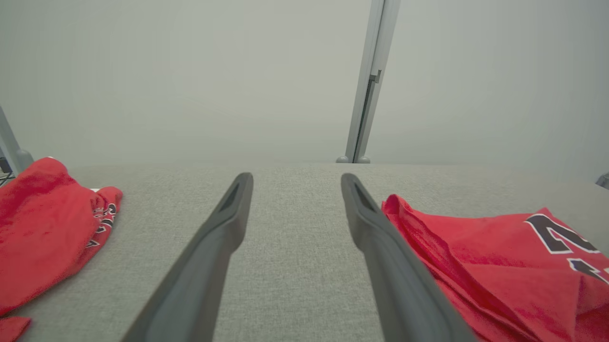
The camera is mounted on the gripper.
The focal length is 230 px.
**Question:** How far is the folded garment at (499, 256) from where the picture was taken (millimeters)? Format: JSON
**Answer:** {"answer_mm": 205}

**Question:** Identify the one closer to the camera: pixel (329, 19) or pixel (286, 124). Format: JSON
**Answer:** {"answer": "pixel (329, 19)"}

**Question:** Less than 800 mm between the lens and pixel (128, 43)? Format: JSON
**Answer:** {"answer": true}

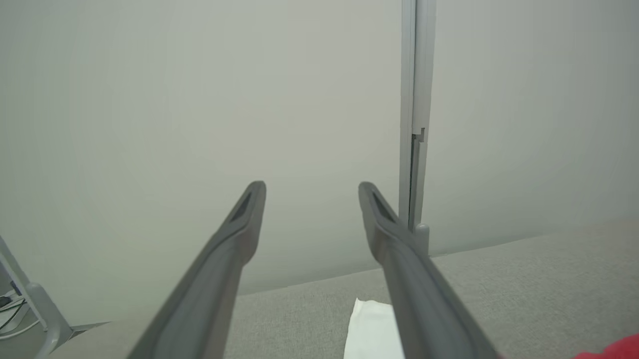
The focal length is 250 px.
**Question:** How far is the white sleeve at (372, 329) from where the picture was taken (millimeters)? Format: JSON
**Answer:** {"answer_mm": 276}

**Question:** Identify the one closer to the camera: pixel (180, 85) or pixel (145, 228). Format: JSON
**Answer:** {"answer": "pixel (180, 85)"}

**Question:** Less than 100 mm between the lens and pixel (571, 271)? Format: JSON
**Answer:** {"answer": false}

